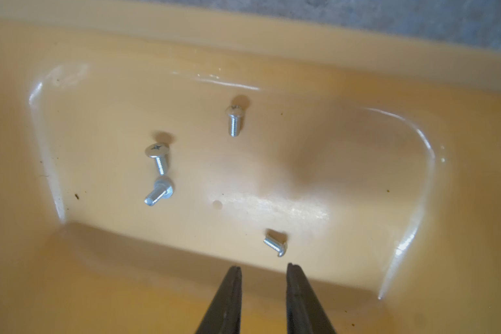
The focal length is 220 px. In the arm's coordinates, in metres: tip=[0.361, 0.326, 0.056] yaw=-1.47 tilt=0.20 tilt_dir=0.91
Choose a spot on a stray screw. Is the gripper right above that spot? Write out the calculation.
Stray screw: pixel (157, 150)
Going straight down, the gripper lands at: (274, 222)
Offset right in the picture ≈ -0.065 m
Offset up in the picture ≈ 0.040 m
Picture right, in the arm's axes = (cos(yaw), sin(yaw)) = (cos(-1.47), sin(-1.47)) = (0.101, -0.995)
Picture up, in the arm's axes = (-sin(yaw), cos(yaw)) = (0.995, 0.101)
Move = offset right · picture right + offset up · picture up = -0.065 · (0.101, -0.995) + 0.040 · (0.995, 0.101) = (0.033, 0.069) m
Goal = tip + move = (0.361, 0.326) + (0.033, 0.069) = (0.394, 0.395) m
Length of the move = √(0.033² + 0.069²) = 0.076 m
Lined up (within 0.02 m)? 0.076 ≥ 0.02, so no
